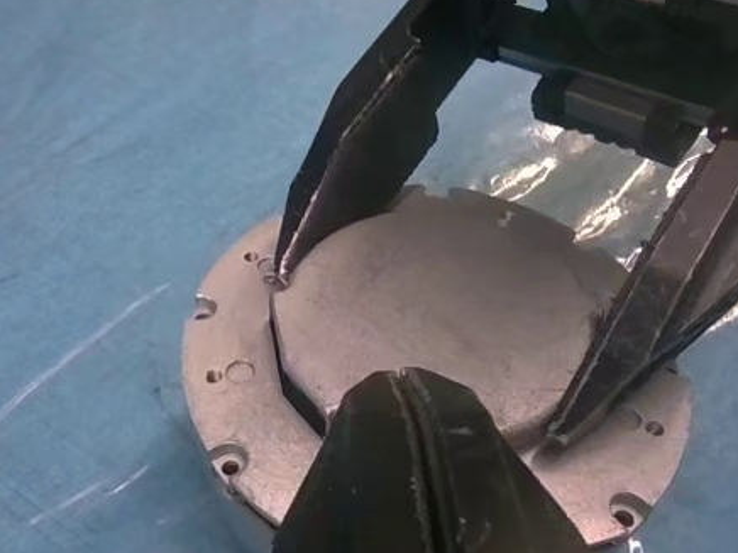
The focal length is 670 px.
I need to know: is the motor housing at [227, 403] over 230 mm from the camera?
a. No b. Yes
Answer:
a
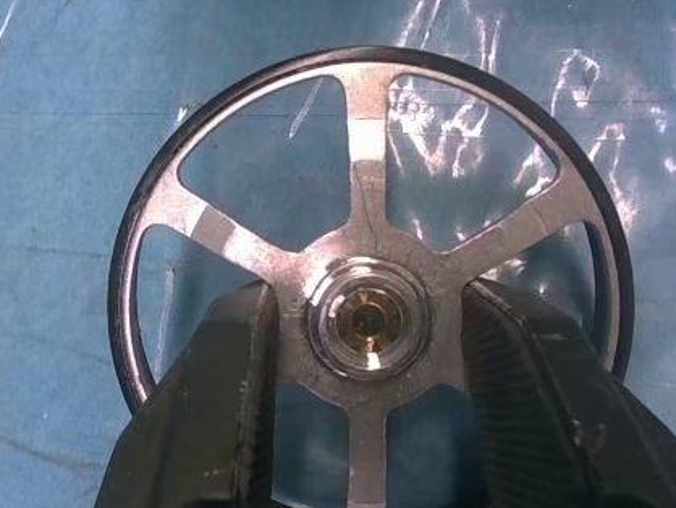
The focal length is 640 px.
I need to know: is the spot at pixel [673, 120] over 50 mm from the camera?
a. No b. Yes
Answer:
b
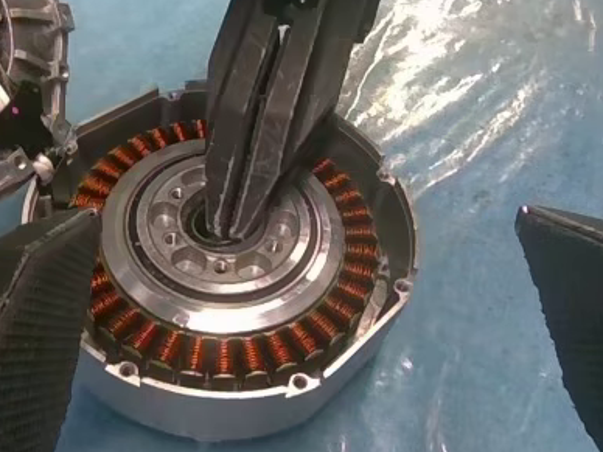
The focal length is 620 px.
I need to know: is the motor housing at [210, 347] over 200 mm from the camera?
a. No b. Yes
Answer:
a
